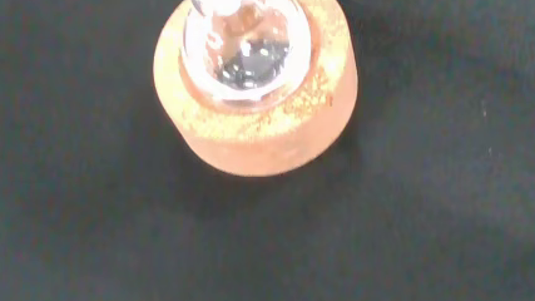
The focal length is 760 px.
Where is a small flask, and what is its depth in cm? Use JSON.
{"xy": [256, 73], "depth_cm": 28.5}
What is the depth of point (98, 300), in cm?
31.2
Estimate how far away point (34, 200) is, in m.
0.34
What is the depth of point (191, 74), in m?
0.29
